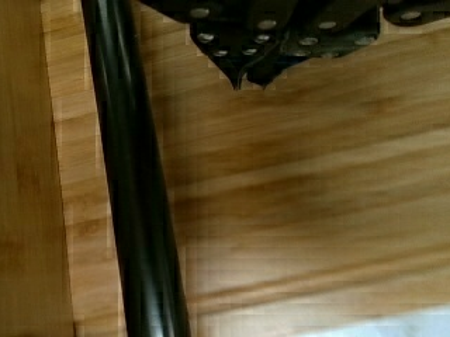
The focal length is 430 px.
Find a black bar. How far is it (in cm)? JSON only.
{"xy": [156, 315], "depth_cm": 14.5}
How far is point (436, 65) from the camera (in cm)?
21.8
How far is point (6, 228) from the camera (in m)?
0.163
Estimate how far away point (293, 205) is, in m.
0.210
